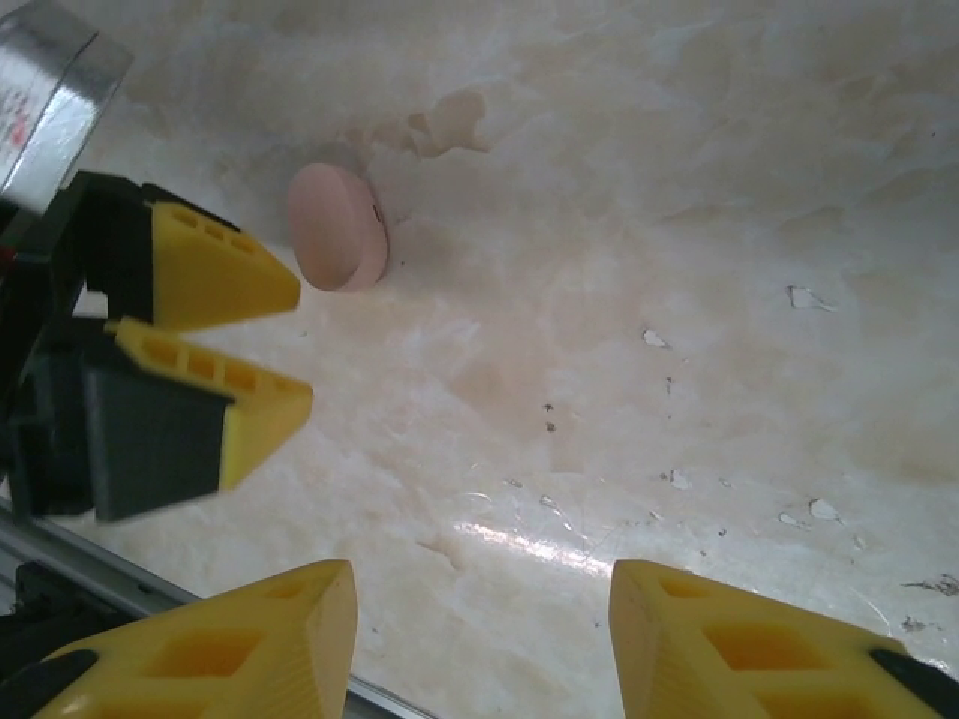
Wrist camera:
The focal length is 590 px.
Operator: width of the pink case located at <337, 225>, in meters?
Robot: Approximately 0.045 meters.
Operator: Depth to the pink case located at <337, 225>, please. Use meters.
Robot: About 0.268 meters from the camera.
